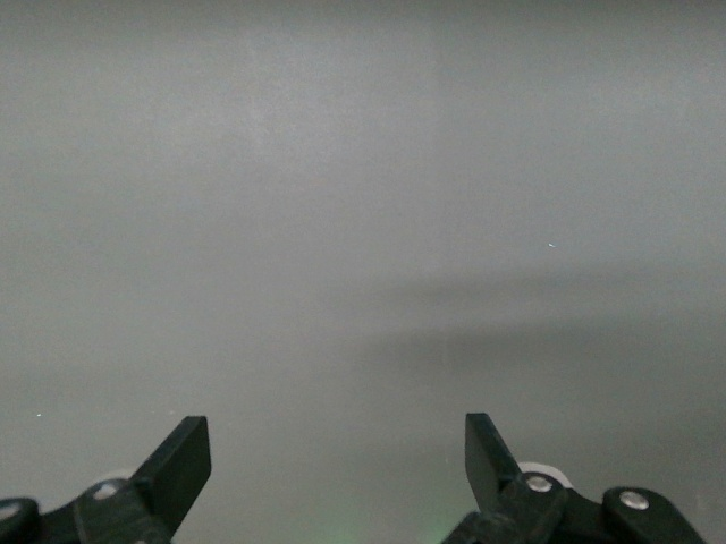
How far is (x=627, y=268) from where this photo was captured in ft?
1.816

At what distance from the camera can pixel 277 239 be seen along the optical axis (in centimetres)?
55.0

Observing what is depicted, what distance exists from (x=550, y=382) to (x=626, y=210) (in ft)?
0.791

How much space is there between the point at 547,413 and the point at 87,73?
718mm

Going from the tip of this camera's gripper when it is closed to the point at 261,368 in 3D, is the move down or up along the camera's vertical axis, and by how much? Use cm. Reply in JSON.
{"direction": "down", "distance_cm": 6.1}

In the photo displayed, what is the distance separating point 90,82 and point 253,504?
597 millimetres

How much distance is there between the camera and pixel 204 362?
0.587 metres

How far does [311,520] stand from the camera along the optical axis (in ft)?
2.100

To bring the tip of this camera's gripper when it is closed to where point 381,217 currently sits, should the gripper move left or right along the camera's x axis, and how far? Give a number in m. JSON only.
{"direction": "right", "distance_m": 0.029}

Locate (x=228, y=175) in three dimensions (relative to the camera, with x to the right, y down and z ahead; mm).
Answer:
(-168, -124, 533)

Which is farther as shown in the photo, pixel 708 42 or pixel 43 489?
pixel 43 489

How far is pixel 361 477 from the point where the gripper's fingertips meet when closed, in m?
0.510

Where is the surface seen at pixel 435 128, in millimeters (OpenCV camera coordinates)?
(81, -175, 519)

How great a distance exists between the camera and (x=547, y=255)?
55.1cm

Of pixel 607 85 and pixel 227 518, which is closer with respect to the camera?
pixel 607 85

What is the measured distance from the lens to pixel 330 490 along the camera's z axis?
62.8cm

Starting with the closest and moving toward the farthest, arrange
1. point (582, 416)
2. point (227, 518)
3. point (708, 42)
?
point (708, 42)
point (582, 416)
point (227, 518)

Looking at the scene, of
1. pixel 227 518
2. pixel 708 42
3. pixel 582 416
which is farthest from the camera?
pixel 227 518

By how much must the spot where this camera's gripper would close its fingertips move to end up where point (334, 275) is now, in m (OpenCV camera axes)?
(-0.031, -0.063, 0.395)

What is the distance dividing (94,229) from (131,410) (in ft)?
0.827

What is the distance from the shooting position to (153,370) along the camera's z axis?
591 mm

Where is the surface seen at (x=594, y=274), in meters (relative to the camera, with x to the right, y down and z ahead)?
(0.290, -0.003, 0.556)

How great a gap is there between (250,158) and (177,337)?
9.99 inches

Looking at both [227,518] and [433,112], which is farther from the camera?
[227,518]

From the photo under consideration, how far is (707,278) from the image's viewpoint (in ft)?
1.823

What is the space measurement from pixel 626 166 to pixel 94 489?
59.6 centimetres

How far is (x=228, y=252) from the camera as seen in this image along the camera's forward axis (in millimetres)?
554
